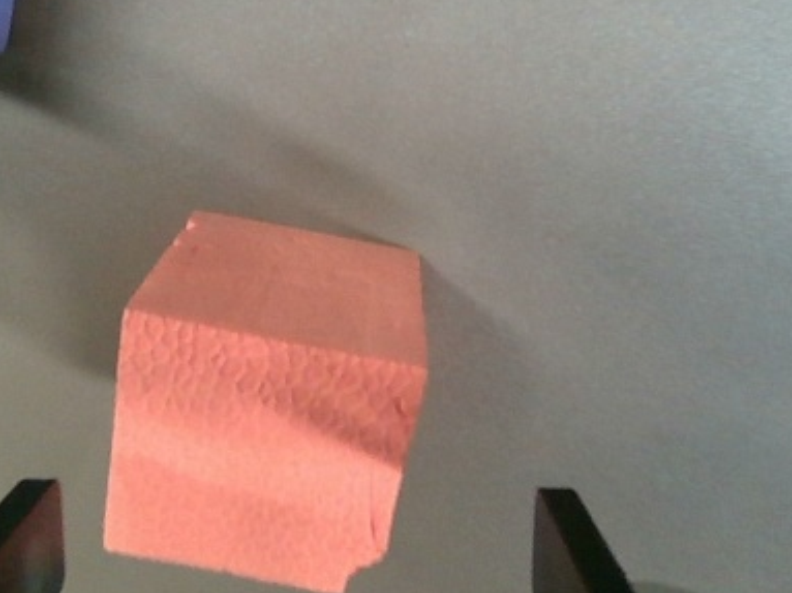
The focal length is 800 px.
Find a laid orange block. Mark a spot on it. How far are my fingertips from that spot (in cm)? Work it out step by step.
Where the fingertips would meet: pixel (299, 528), depth ~ 16.4 cm
Laid orange block: pixel (271, 360), depth ~ 15.4 cm
Ahead = object depth - fingertip depth = 15.4 - 16.4 = -1.0 cm
Right of the fingertips ~ -0.5 cm
Down from the fingertips ~ -3.6 cm
Total distance = sqrt(ahead**2 + right**2 + down**2) = sqrt((-1.0)**2 + (-0.5)**2 + (-3.6)**2) = 3.8 cm
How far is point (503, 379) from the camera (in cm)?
22.2
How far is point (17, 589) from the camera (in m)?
0.131
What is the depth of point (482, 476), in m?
0.233
